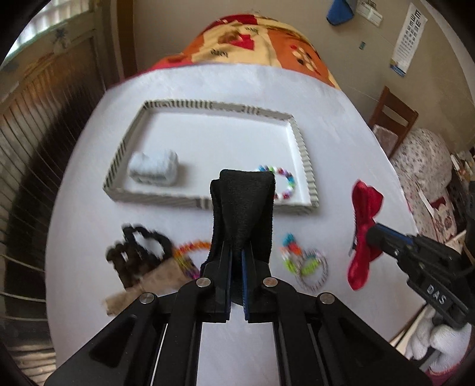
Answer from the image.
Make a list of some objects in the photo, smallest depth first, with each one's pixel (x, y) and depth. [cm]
brown cloth: [169, 275], 19.2 cm
colorful beaded bracelet: [180, 253], 23.0 cm
light blue folded cloth: [160, 168], 24.3 cm
colorful beaded bracelet: [302, 263], 25.2 cm
colorful beaded bracelet: [286, 194], 29.9 cm
white tray: [208, 138], 33.6 cm
brown cloth: [387, 139], 78.8 cm

